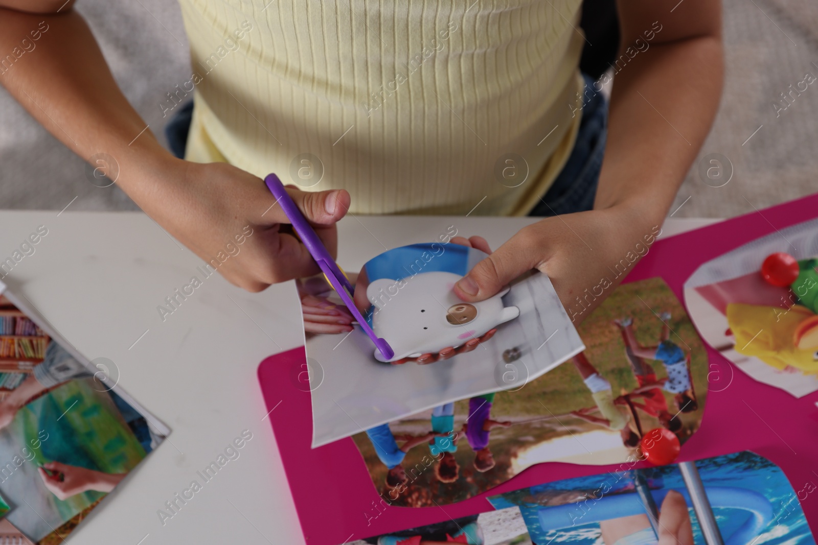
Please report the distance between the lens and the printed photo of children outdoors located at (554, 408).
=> I'd estimate 0.422m.
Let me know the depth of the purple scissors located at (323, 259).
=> Around 0.387m.
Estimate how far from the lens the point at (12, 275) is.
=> Looks like 0.448m.
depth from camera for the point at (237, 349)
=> Approximately 0.433m.
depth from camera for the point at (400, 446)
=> 0.404m, roughly.
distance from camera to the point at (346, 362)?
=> Looks like 0.383m.
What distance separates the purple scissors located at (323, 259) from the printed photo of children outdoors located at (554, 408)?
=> approx 0.139m
